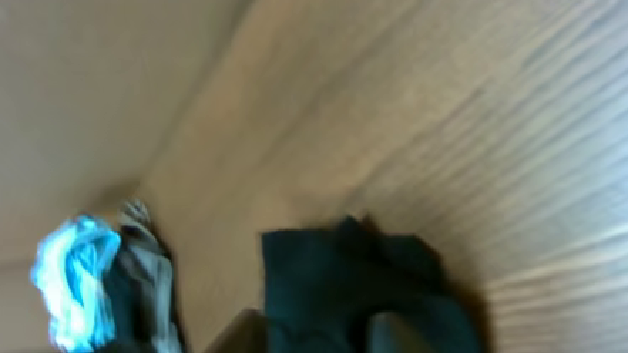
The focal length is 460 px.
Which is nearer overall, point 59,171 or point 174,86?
point 174,86

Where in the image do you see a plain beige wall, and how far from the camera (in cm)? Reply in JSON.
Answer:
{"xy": [36, 54], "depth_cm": 50.4}

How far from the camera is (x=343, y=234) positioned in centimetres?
42.8

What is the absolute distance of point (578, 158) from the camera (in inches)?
10.75

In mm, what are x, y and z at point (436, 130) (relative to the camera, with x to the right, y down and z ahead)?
(94, -35, 351)

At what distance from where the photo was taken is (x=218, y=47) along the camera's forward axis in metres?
0.601

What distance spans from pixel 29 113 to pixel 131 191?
329 millimetres

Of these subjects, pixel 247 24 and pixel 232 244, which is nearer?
pixel 247 24

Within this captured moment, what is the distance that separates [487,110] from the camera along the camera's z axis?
31.6 cm

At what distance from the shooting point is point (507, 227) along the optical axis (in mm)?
312

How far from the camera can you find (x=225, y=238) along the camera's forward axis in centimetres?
62.1

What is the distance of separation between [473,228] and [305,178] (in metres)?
0.196

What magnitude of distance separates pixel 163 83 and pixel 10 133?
0.207 meters

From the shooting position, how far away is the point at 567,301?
11.20 inches

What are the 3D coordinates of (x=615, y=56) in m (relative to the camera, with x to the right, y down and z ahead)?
(0.169, -0.068, 0.254)

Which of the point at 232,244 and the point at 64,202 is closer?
the point at 232,244

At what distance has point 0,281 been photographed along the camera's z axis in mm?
1021

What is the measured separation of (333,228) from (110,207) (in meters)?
0.637
